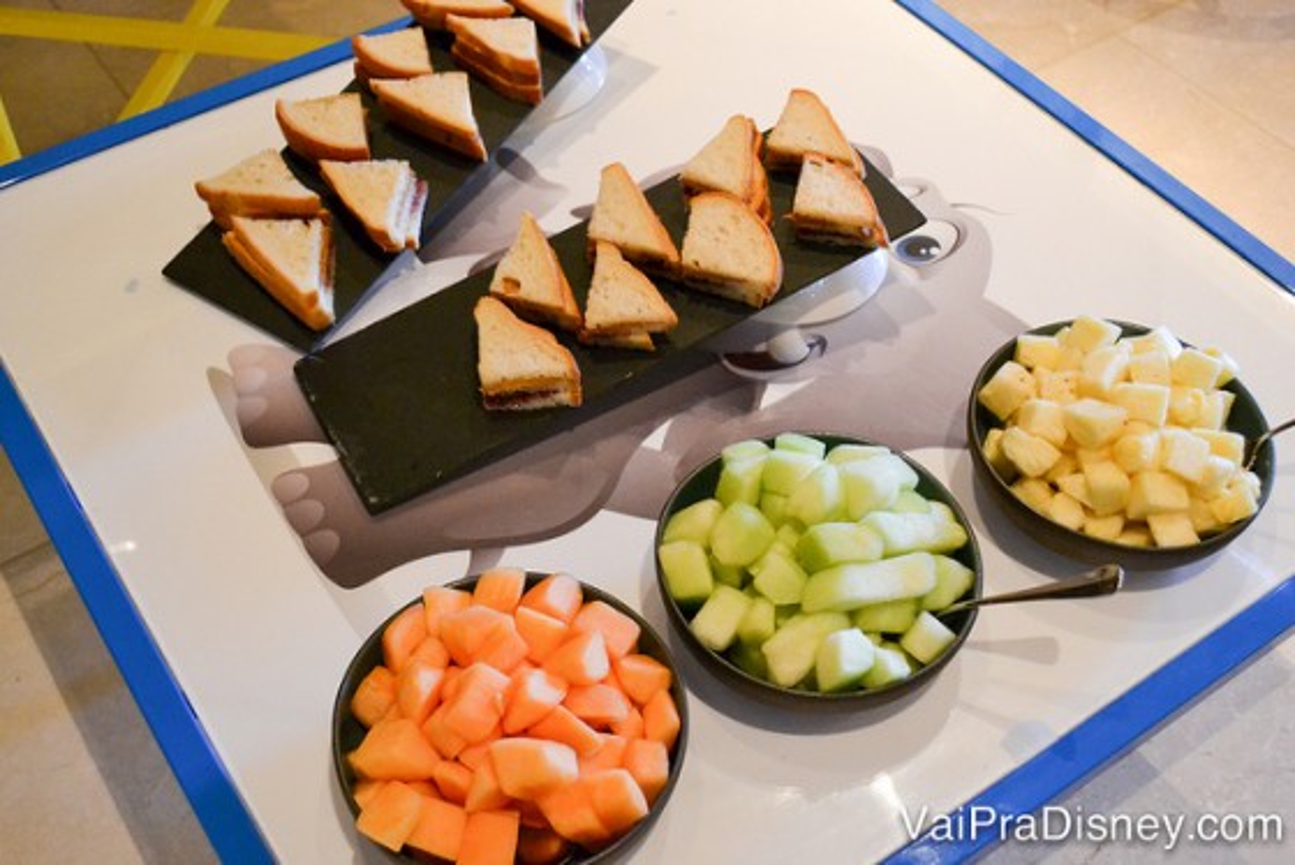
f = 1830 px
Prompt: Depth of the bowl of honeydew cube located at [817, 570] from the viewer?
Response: 115.2 cm

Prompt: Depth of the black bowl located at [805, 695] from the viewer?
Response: 111.5 cm

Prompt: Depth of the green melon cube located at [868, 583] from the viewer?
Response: 112.9 cm

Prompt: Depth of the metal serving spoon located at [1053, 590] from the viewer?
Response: 112.4 cm

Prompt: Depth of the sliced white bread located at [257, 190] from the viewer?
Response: 143.5 cm

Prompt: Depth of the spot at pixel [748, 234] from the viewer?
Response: 136.6 cm

